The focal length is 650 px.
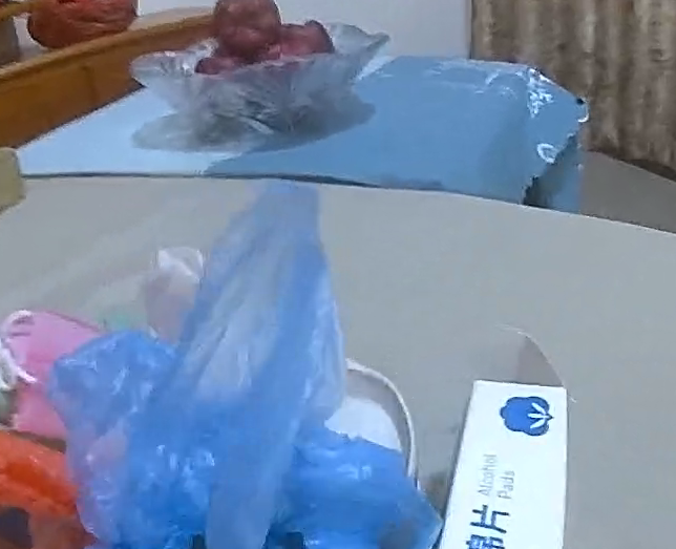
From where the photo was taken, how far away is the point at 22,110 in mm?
1176

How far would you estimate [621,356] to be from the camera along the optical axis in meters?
0.297

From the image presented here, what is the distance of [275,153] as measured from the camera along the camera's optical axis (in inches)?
23.31

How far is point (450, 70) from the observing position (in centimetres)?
89.2

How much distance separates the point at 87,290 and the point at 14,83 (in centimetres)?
98.9

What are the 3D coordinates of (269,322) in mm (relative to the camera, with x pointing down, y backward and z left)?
(9, -122, 13)

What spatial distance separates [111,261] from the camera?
42.4 cm

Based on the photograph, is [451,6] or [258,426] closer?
[258,426]

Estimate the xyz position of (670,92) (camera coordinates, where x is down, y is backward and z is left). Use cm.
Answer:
(-63.9, -189.5, -110.9)

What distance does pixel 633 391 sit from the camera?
0.902 ft

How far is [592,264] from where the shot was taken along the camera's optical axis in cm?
37.9

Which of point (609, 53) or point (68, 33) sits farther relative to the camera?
point (609, 53)

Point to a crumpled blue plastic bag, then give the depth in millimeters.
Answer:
[235, 408], 117 millimeters

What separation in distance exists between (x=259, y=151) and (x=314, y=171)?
9.1cm

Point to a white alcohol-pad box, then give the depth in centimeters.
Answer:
(508,545), 14.3 centimeters

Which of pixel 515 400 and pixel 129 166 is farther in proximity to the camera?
pixel 129 166

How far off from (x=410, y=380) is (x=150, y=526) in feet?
0.625

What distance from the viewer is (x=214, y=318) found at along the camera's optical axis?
0.122 meters

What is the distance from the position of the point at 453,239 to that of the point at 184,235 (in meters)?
0.185
